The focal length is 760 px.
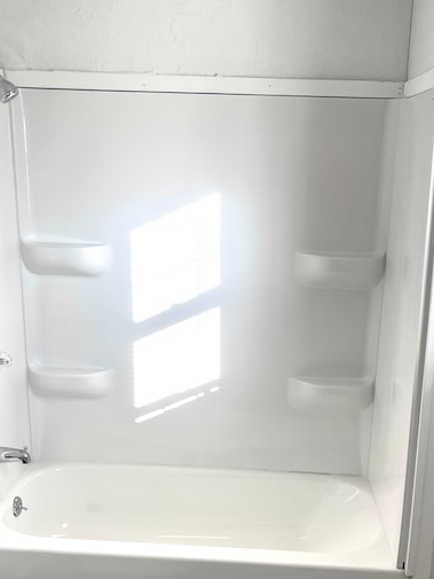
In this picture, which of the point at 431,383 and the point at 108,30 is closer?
the point at 431,383

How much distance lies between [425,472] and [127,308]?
51.1 inches

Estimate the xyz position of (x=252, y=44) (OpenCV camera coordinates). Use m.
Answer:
(0.12, -0.83, 2.69)

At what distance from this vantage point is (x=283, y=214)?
282 cm

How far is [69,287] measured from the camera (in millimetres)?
2927

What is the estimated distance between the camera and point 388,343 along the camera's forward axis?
2.68 metres

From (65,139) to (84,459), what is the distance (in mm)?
1251

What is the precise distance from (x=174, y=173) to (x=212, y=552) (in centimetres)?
135

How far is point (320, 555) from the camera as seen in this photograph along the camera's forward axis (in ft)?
7.64

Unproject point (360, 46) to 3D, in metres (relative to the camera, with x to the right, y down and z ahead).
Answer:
(0.49, -0.82, 2.66)

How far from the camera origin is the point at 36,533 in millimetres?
2846

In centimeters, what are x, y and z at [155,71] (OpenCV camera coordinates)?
(-21, -75, 274)

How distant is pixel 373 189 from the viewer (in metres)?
2.77

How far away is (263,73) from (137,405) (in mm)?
1326

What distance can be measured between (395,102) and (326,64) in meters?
0.27

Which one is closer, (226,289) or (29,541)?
(29,541)

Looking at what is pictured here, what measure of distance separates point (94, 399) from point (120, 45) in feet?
4.30

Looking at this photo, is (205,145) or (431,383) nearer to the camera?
(431,383)

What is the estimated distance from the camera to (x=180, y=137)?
280 centimetres

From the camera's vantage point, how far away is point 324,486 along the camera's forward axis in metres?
2.88

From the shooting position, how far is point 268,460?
9.80 ft
